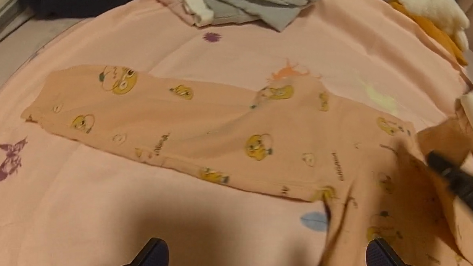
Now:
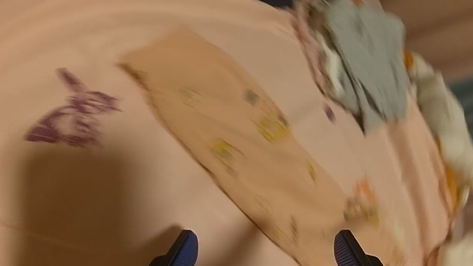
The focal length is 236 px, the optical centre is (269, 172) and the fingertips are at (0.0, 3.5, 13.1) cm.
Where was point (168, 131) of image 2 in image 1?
[51, 134]
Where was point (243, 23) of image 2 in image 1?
[100, 34]
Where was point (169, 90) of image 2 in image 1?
[46, 112]
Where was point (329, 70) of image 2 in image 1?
[191, 7]
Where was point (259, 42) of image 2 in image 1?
[118, 35]
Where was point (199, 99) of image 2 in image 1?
[64, 104]
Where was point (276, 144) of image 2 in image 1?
[128, 92]
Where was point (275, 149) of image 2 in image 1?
[129, 95]
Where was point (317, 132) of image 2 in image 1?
[191, 58]
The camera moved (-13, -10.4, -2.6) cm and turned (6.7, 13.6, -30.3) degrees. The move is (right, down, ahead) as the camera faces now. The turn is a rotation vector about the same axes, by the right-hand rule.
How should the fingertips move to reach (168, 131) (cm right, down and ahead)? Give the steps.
In image 1: (51, 134)
Lens distortion: too large to triangulate
Estimated depth ≈ 13.8 cm
Right of the camera ≈ -6.4 cm
Down from the camera ≈ -2.6 cm
From the fingertips = (right, down, depth) − fingertips = (-6.4, -2.6, 13.8) − (0.0, 3.5, 13.1) = (-6.4, -6.1, 0.7) cm
Is that point where the fingertips would close? no
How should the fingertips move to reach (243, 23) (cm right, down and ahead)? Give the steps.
In image 1: (100, 34)
Lens distortion: too large to triangulate
Estimated depth ≈ 22.7 cm
Right of the camera ≈ -3.0 cm
Down from the camera ≈ -16.9 cm
From the fingertips = (right, down, depth) − fingertips = (-3.0, -16.9, 22.7) − (0.0, 3.5, 13.1) = (-3.0, -20.4, 9.6) cm
Is that point where the fingertips would close? no
